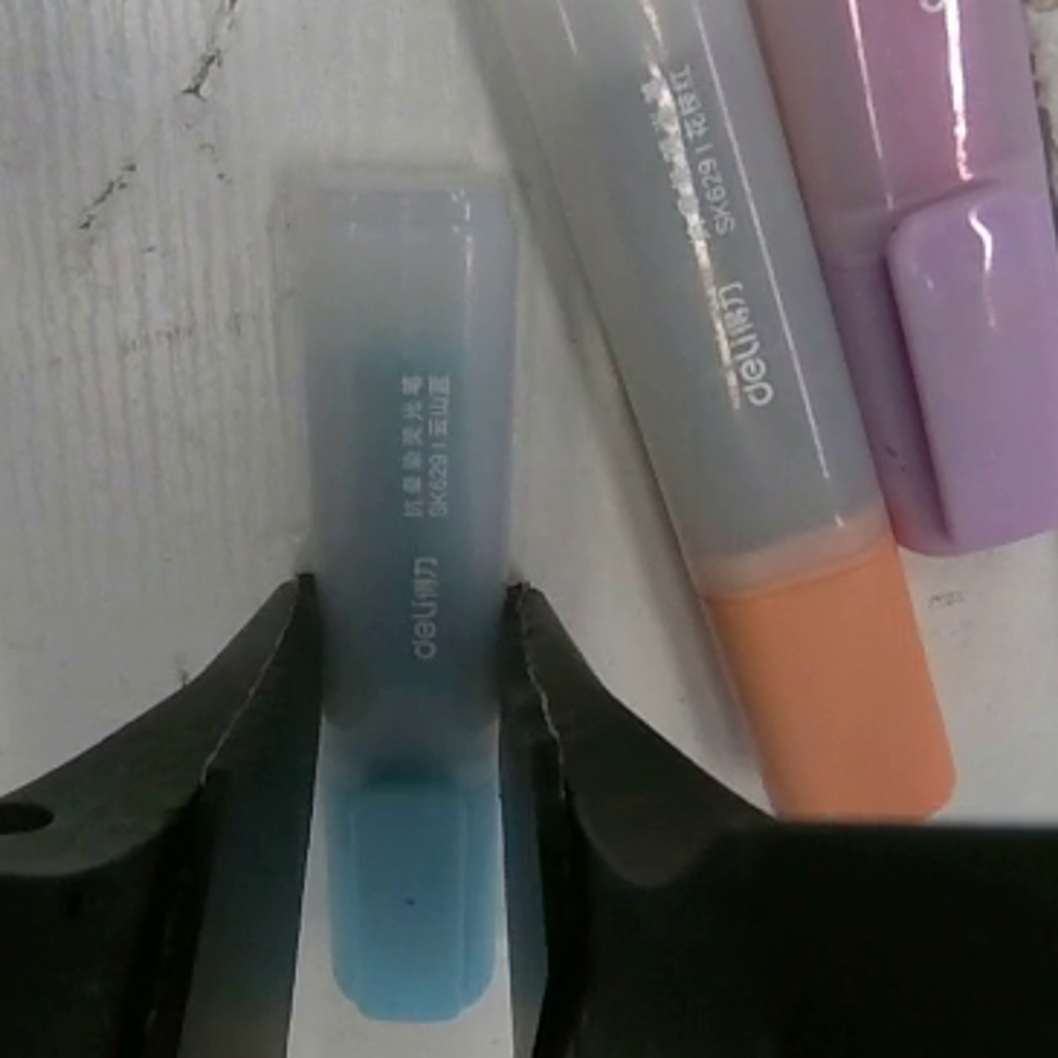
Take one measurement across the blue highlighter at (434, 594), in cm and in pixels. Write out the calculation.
Physical span ≈ 2.2 cm
Opposite edges: (323, 600), (503, 591)
Span in the image = sqrt((503 - 323)^2 + (600 - 591)^2) = 180 px
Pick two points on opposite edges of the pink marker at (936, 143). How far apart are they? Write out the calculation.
Physical span ≈ 2.4 cm
Opposite edges: (798, 169), (1038, 124)
Span in the image = sqrt((1038 - 798)^2 + (169 - 124)^2) = 244 px
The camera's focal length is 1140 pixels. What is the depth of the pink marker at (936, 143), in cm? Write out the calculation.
Distance = focal length * physical span / span in the image = 1140 * 2.4 / 244 = 11.2 cm
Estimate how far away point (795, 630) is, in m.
0.13
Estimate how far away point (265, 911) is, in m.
0.10
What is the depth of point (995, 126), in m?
0.11
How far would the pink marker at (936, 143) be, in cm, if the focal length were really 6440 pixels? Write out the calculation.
Distance = focal length * physical span / span in the image = 6440 * 2.4 / 244 = 63.3 cm
